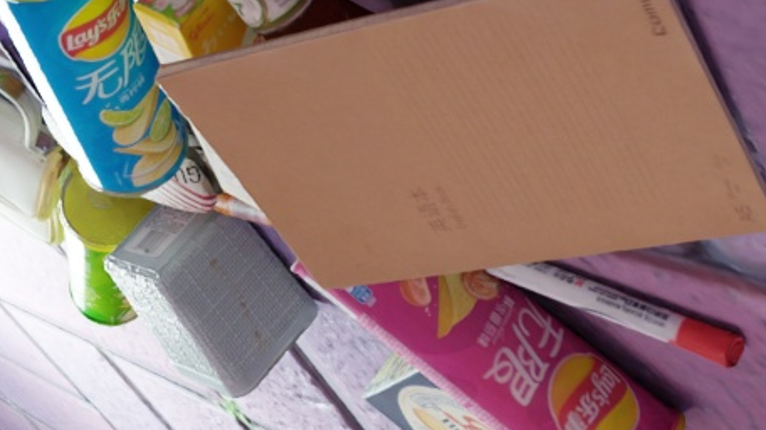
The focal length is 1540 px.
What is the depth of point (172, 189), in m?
0.977
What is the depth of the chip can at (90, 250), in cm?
118.0
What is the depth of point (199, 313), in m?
1.012
